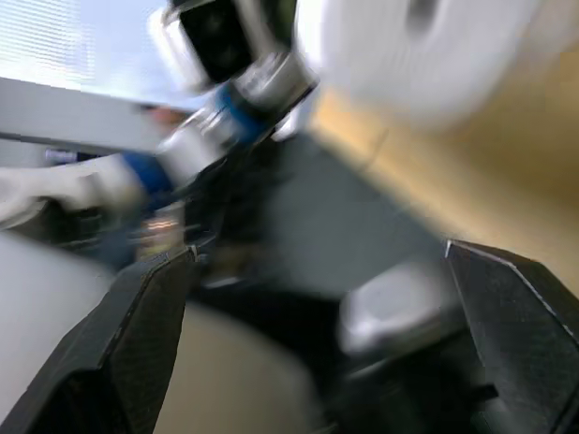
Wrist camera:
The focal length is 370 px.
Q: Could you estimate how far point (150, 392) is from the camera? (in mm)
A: ~72 mm
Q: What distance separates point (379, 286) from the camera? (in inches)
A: ~16.5 in
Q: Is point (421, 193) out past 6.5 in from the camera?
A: yes
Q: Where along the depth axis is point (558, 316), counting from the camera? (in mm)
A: ~62 mm
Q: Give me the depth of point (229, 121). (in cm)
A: ~33.7 cm
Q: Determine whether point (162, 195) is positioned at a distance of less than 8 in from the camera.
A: no
